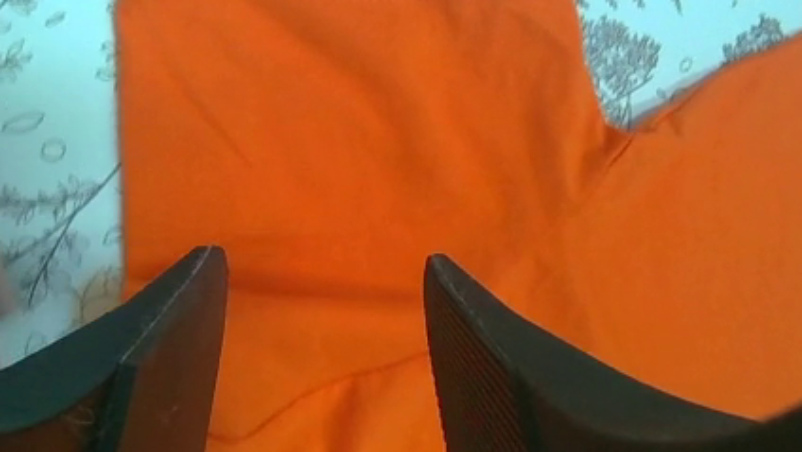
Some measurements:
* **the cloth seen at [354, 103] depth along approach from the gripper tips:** 91 mm
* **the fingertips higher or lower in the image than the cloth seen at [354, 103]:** Lower
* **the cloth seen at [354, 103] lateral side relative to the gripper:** Right
